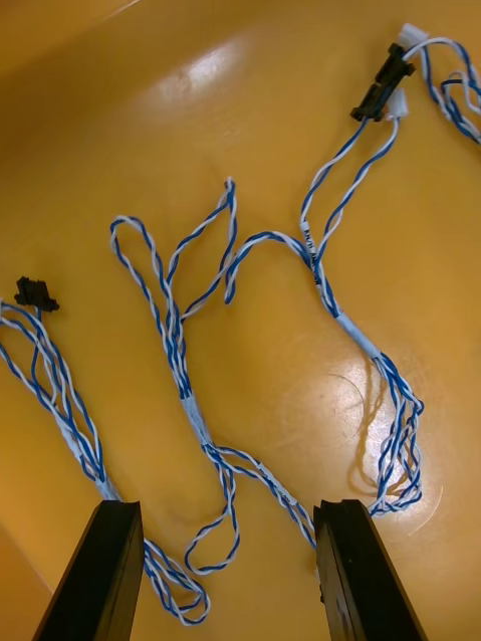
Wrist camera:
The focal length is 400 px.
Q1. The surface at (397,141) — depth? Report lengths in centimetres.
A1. 13.0 centimetres

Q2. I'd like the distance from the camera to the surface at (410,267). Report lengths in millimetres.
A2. 139 millimetres

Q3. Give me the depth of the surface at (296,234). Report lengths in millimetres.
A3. 135 millimetres

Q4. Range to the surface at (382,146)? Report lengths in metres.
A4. 0.129 metres

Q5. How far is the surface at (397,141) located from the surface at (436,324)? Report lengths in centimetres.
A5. 6.5 centimetres

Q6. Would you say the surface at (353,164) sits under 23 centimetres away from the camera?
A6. yes

